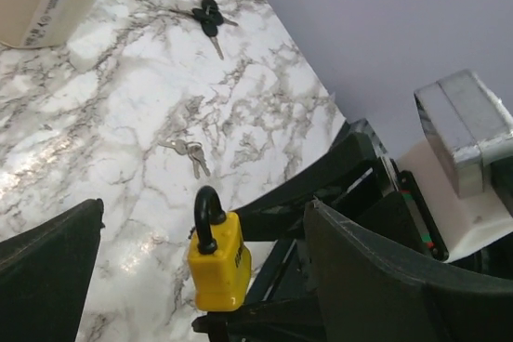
If you index the photo as a matrix with rows counted from the top, does the yellow-bodied padlock sit in an earlier row than the key near [179, 145]?
[A] yes
[B] no
[B]
If this photo were rotated 90 degrees counterclockwise, would the key near [179, 145] end up nearer the top or bottom?
[A] top
[B] bottom
[B]
If y coordinates were measured upward from the bottom edge of the photo, which of the yellow-bodied padlock or the key near [179, 145] would have the smaller y?
[A] the yellow-bodied padlock
[B] the key
[A]
